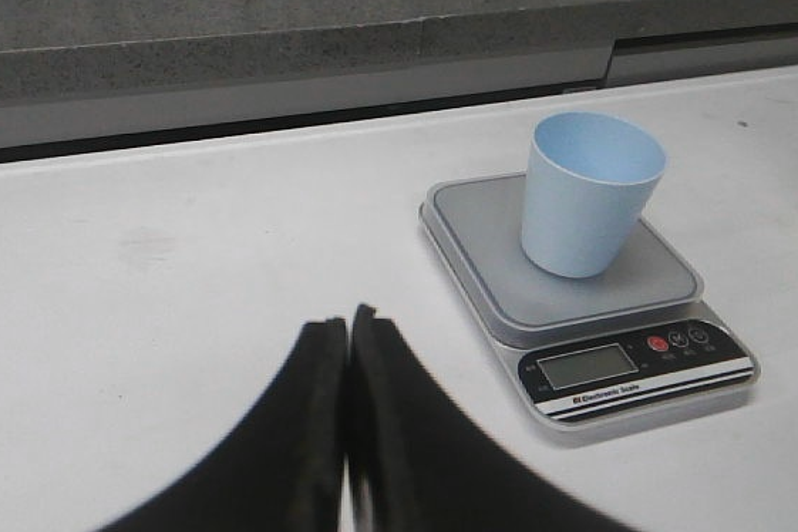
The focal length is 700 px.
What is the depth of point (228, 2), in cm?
60.7
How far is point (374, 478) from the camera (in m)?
0.079
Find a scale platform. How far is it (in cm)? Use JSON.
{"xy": [616, 346], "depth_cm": 41.3}
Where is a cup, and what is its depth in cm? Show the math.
Location: (596, 165)
Edges: (578, 277), (605, 116)
Size in the image = sqrt((605 - 578)^2 + (277 - 116)^2) = 163 px
Real size: about 10.0 cm
Distance from the camera = focal length * real size / size in the image = 700 * 10.0 / 163 = 42.9 cm
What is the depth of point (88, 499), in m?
0.346
